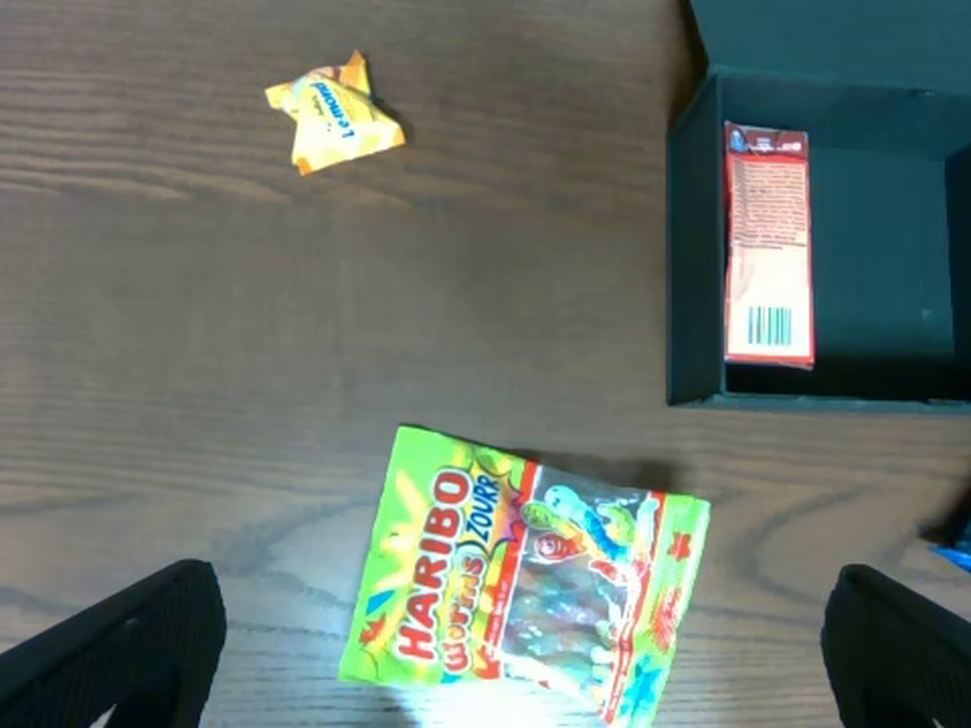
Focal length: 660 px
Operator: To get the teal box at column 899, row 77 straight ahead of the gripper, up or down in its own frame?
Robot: Go up.
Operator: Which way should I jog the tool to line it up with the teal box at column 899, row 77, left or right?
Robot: Right.
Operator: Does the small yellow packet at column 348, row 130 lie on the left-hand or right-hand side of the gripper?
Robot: It's left for the small yellow packet at column 348, row 130.
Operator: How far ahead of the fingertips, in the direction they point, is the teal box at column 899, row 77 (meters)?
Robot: 0.335 m from the fingertips.
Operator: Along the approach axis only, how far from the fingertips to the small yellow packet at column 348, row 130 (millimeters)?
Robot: Approx. 330 mm.
